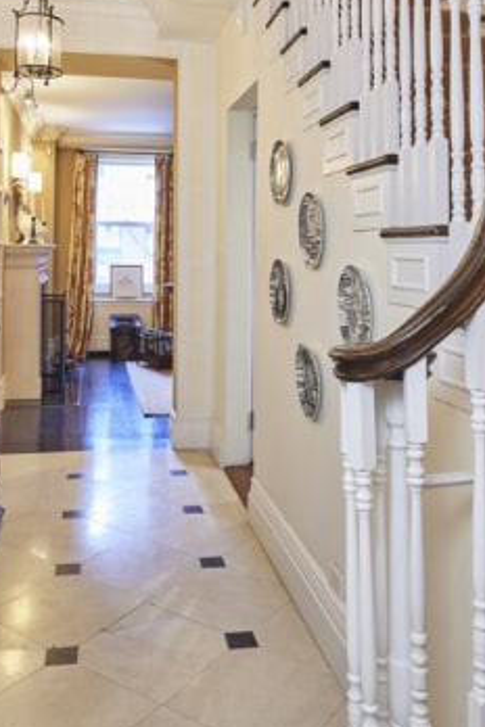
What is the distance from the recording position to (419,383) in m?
1.29

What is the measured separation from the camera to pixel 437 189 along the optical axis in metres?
1.76

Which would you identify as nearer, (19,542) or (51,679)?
(51,679)

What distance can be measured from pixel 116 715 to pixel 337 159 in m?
1.91

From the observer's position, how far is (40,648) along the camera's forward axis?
2740 millimetres

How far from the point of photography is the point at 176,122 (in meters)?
4.97

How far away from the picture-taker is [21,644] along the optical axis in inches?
109

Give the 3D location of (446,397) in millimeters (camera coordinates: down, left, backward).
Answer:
(68, -488, -1762)

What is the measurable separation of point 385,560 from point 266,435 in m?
1.47

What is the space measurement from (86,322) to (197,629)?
24.9 ft

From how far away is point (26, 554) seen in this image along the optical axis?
351 cm

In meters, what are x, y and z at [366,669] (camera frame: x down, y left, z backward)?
(0.53, -0.22, -1.39)

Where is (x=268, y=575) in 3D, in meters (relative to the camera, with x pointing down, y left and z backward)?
(0.90, -0.11, -3.35)

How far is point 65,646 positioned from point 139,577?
0.58 m

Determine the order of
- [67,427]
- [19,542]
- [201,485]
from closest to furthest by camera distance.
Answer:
[19,542]
[201,485]
[67,427]

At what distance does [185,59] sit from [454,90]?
3722 millimetres

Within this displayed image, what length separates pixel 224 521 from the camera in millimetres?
3961

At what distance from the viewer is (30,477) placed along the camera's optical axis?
15.2ft

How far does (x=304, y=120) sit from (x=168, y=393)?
4953mm

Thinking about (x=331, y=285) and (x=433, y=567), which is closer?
(x=433, y=567)

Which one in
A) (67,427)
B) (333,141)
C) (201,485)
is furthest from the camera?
(67,427)

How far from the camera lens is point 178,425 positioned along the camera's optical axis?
17.3 feet

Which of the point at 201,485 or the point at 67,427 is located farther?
the point at 67,427
